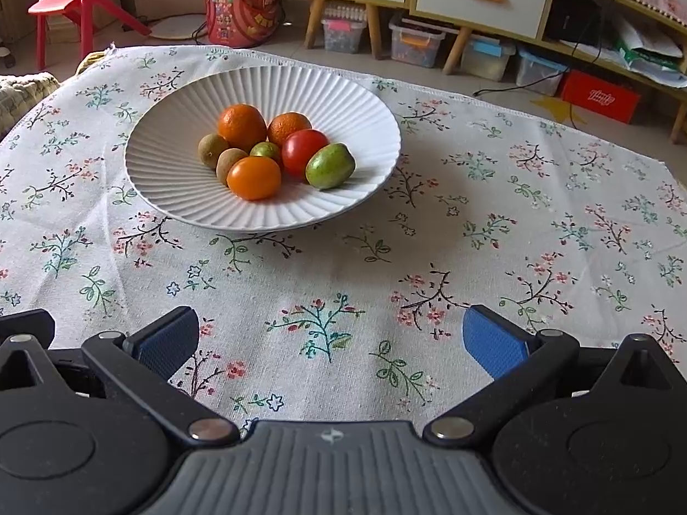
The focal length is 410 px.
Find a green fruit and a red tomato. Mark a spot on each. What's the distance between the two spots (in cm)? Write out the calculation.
Green fruit: at (329, 168), depth ~ 26.5 cm
Red tomato: at (298, 148), depth ~ 28.5 cm
Gap in the image plane ~ 2.7 cm
Depth gap = 28.5 - 26.5 = 2.0 cm
Straight-line distance = sqrt(gap in the image plane**2 + depth gap**2) = sqrt(2.7**2 + 2.0**2) = 3.4 cm
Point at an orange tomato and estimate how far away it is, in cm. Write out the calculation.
Position in the image: (255, 178)
Opposite edges: (227, 178), (281, 178)
Apparent size = 281 - 227 = 54 px
Actual size ~ 3.7 cm
Distance = focal length * actual size / apparent size = 410 * 3.7 / 54 = 28.1 cm
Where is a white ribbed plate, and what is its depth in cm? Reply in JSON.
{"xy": [163, 168], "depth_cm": 28.5}
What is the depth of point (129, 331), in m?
0.221
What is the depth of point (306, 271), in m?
0.259
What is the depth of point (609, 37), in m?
0.952
